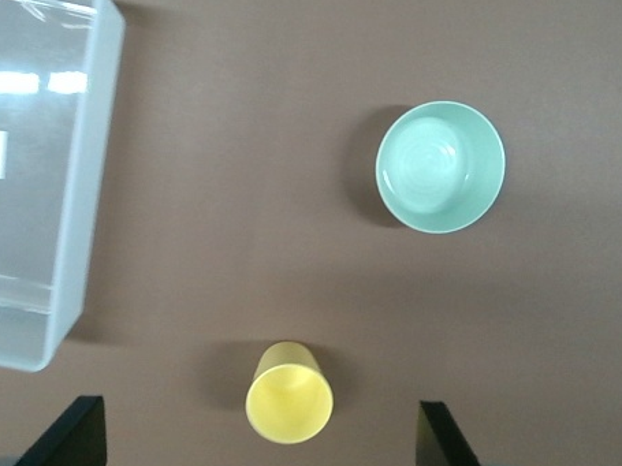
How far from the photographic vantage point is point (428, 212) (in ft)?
1.759

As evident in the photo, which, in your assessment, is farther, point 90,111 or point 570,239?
point 570,239

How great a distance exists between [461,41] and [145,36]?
301 millimetres

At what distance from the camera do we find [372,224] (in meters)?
0.537

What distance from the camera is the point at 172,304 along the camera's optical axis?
53.3cm

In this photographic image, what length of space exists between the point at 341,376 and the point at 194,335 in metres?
0.159

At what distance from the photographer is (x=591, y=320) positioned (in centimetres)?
57.3

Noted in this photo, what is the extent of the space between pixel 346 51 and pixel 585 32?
0.236m

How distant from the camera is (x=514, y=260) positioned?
0.555m

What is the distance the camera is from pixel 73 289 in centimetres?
47.5

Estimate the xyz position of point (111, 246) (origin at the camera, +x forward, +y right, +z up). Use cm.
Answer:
(51.8, -19.8, -1.3)

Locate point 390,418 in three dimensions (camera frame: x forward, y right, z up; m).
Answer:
(0.574, 0.085, -0.201)

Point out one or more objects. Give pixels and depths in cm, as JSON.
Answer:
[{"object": "cup", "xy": [291, 392], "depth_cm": 54.4}]

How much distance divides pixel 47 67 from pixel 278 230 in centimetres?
26.7

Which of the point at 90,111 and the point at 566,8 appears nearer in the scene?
the point at 90,111

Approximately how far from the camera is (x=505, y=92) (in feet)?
1.722

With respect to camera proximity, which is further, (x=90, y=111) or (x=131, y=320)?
(x=131, y=320)

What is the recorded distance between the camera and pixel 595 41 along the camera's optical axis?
0.523 metres
